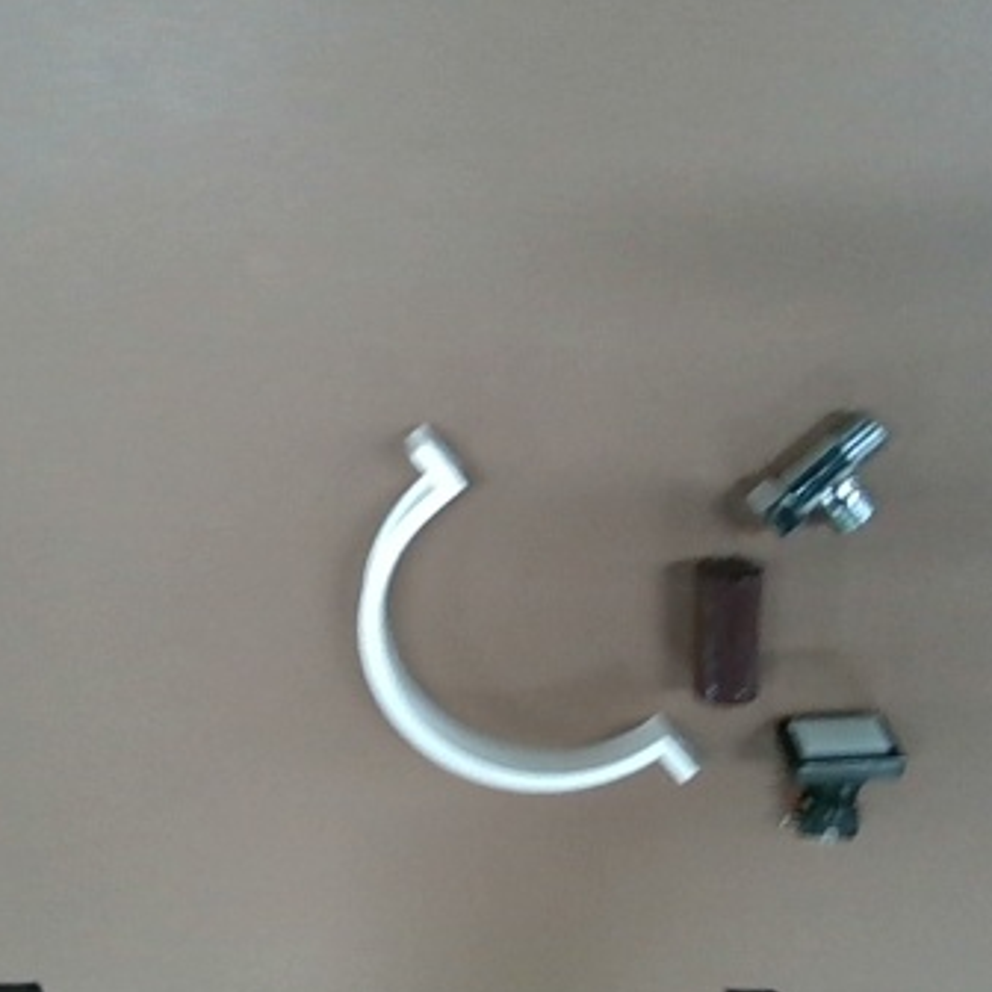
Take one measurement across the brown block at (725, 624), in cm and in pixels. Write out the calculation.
Real size: about 6.5 cm
Endpoints: (723, 707), (728, 559)
Size in pixels = sqrt((728 - 723)^2 + (707 - 559)^2) = 148 px
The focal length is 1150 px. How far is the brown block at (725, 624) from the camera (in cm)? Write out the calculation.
Distance = focal length * real size / size in pixels = 1150 * 6.5 / 148 = 50.5 cm
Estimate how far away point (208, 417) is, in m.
0.479
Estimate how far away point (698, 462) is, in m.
0.487
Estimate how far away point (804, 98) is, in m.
0.432
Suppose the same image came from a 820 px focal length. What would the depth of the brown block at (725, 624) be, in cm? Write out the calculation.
Distance = focal length * real size / size in pixels = 820 * 6.5 / 148 = 36.0 cm
